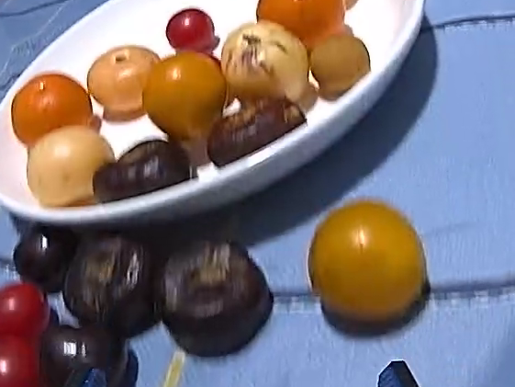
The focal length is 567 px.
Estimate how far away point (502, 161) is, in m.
0.203
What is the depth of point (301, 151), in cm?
20.7
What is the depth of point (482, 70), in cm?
24.0
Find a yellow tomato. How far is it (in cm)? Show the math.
Position in the image: (367, 259)
Endpoints: (313, 291), (421, 241)
Apparent span = sqrt((421 - 313)^2 + (291 - 241)^2) = 119 px
Actual span ≈ 3.7 cm
Depth = focal length * actual span / apparent span = 567 * 3.7 / 119 = 17.6 cm
